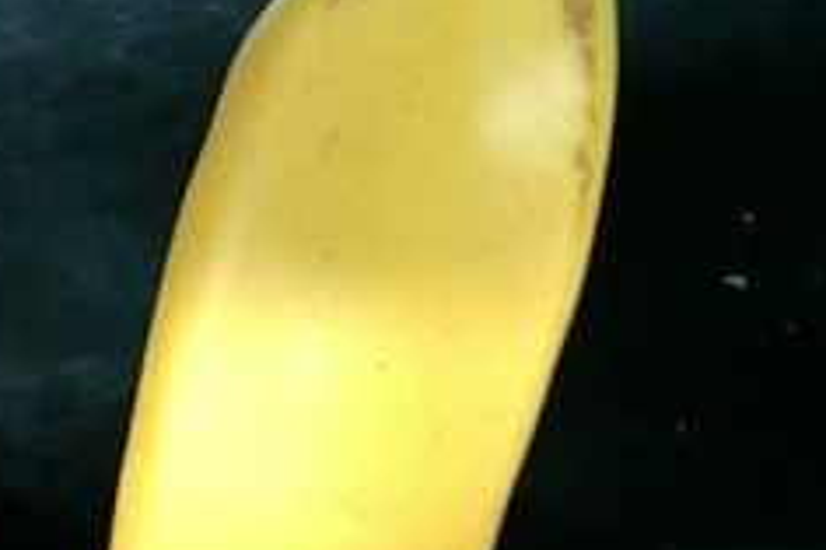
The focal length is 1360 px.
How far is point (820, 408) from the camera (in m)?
0.243
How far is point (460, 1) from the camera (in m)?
0.103
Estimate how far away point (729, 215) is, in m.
0.233
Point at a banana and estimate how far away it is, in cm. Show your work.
Position in the image: (358, 439)
Edge pixels: (135, 408), (505, 503)
Size in the image = √((505 - 135)² + (503 - 408)²) = 382 px
True size ≈ 3.1 cm
Distance from the camera = focal length × true size / size in the image = 1360 × 3.1 / 382 = 11.0 cm
